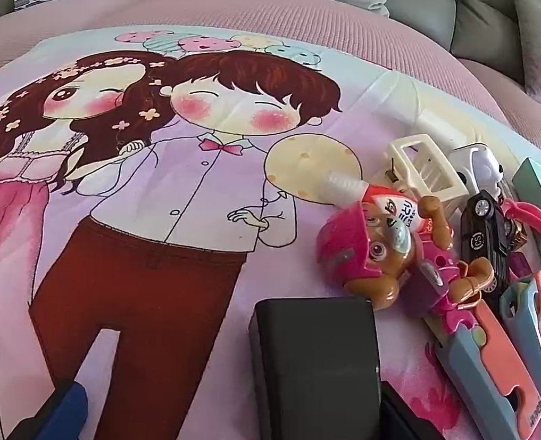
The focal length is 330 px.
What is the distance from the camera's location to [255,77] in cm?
25.5

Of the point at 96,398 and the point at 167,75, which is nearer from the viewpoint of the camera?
the point at 96,398

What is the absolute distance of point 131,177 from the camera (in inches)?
6.55

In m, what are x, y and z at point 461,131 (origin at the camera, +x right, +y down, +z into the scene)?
(0.192, -0.098, 0.282)

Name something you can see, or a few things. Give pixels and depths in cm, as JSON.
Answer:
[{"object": "black block-shaped plug-in charger", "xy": [313, 371], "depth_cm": 9.1}]

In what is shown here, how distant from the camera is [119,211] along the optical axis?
0.148m

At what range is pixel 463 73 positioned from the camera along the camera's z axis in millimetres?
518

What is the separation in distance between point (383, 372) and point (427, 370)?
24mm

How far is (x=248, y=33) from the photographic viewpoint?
0.355 meters

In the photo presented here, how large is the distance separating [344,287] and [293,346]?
42mm

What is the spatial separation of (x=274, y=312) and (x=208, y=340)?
3.3 cm

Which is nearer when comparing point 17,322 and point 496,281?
point 17,322

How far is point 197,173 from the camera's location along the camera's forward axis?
17.5 cm

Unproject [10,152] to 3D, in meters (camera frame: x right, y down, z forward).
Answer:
(-0.171, -0.058, 0.169)

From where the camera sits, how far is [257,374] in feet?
0.323

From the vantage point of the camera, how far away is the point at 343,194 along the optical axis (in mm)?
170

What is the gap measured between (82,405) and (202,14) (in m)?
0.533

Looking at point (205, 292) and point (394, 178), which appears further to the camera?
point (394, 178)
